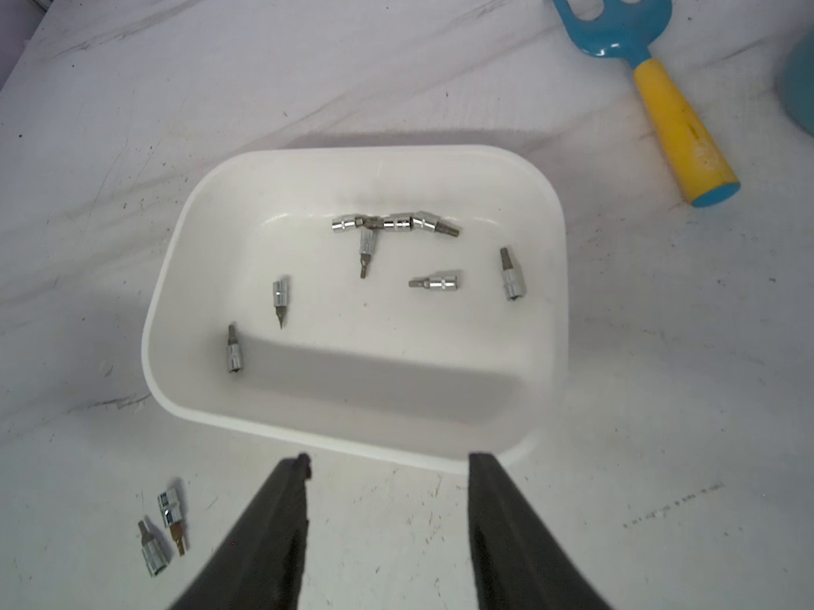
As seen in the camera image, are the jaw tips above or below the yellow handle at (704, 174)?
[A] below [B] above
A

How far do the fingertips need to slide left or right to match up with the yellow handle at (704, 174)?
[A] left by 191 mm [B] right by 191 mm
B

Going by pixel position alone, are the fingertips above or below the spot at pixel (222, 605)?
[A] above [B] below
A

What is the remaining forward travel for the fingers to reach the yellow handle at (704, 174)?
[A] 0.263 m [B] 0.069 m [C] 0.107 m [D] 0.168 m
D

